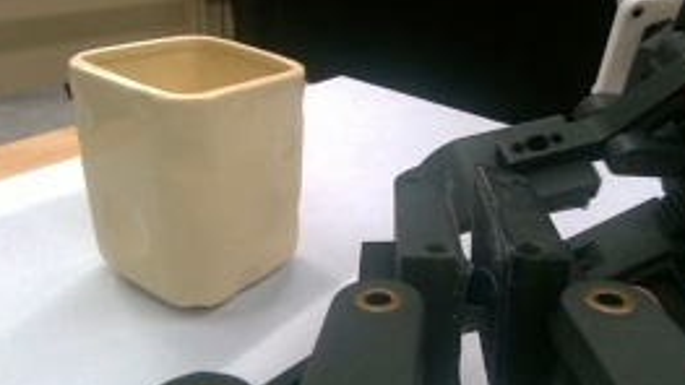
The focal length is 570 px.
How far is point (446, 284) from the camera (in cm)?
8.2
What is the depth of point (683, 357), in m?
0.06
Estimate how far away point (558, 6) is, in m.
0.87
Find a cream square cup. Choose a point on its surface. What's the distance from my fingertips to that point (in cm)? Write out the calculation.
Where the fingertips would meet: pixel (452, 240), depth ≈ 11.2 cm
Cream square cup: pixel (188, 100), depth ≈ 21.6 cm
Ahead = object depth - fingertip depth = 21.6 - 11.2 = 10.4 cm
Right of the fingertips ≈ -9.1 cm
Down from the fingertips ≈ -4.8 cm
Total distance = √(ahead² + right² + down²) = √(10.4² + (-9.1)² + (-4.8)²) = 14.6 cm
